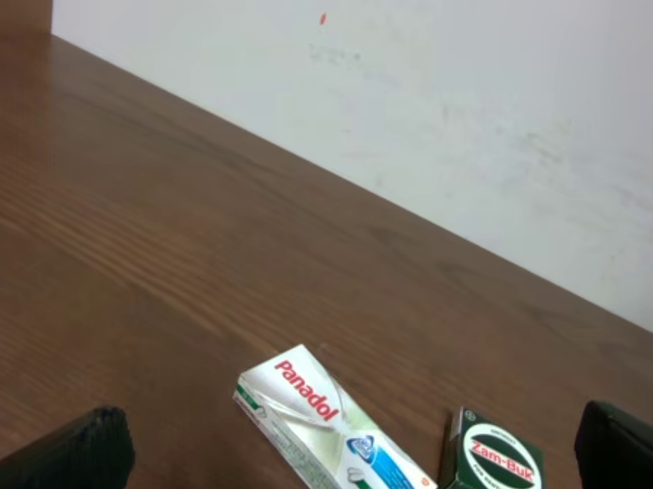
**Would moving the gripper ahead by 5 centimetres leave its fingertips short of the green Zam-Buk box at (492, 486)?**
Yes.

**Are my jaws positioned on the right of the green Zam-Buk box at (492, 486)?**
No.

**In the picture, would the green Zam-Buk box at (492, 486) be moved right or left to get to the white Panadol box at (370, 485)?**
left

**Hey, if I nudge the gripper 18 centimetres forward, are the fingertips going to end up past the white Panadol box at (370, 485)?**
Yes.

